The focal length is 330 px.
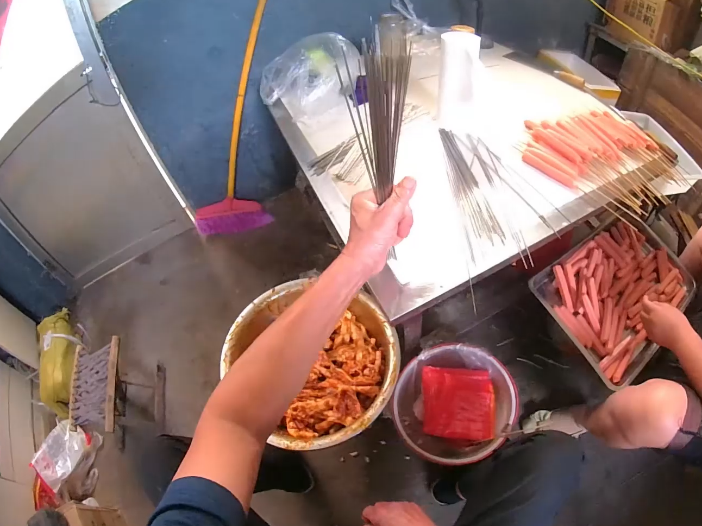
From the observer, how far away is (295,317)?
34.8 cm

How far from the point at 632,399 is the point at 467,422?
0.305 meters

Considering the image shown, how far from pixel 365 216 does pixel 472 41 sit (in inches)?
15.58

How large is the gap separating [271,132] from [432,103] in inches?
22.35

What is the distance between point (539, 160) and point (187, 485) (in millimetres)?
686

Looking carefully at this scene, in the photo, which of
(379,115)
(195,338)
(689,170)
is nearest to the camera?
(379,115)

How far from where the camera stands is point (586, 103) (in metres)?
0.600

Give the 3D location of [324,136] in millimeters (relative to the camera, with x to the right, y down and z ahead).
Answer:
(-61, -267, 671)

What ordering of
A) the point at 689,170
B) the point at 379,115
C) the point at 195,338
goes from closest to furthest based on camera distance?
the point at 379,115
the point at 689,170
the point at 195,338

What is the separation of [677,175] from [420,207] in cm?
67.8

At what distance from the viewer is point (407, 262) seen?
17.78 inches

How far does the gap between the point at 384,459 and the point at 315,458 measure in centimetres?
16.9

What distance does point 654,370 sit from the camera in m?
0.472

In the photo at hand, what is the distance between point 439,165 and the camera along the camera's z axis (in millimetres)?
564

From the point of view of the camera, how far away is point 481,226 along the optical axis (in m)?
0.468

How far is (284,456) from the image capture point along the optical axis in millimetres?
687

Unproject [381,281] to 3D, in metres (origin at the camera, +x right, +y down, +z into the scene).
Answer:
(0.042, 0.026, 0.459)

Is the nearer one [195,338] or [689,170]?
[689,170]

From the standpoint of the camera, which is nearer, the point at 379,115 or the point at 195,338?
the point at 379,115

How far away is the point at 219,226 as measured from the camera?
1.129 m

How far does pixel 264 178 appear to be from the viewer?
1135 mm

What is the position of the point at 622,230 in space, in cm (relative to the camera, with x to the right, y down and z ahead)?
(69.4, -9.9, 65.1)
